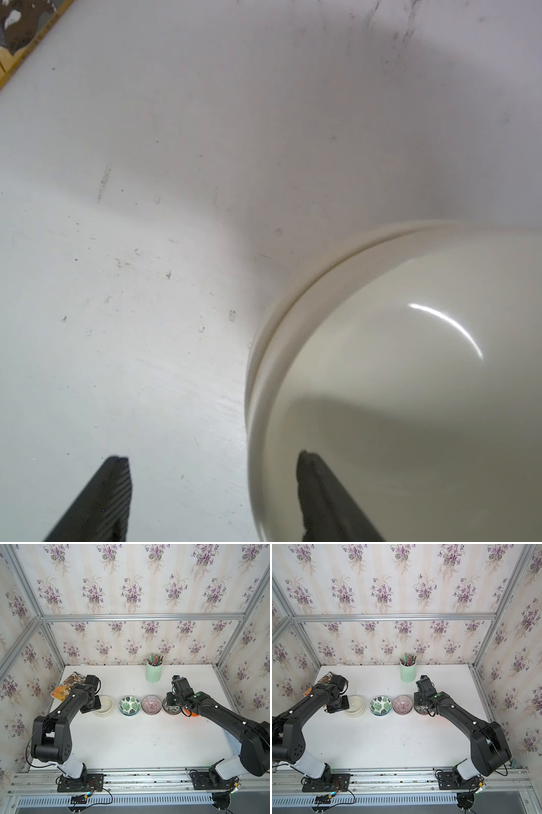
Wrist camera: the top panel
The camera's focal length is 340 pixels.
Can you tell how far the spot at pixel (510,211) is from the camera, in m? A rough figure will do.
Approximately 0.18 m.

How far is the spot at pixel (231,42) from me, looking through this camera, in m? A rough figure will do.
Approximately 0.15 m.

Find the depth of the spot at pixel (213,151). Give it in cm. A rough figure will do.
I'd say 16 cm.

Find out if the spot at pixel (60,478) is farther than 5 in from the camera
yes

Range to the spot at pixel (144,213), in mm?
Looks like 160 mm.

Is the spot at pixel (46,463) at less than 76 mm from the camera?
no

